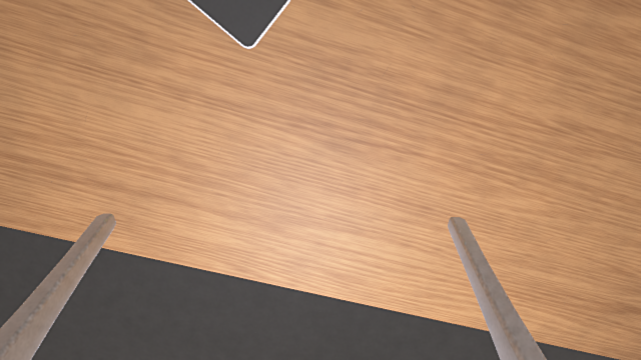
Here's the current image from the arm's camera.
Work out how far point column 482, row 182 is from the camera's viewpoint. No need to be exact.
47 centimetres.

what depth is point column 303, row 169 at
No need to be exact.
46 centimetres.

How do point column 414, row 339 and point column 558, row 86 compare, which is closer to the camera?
Point column 558, row 86.

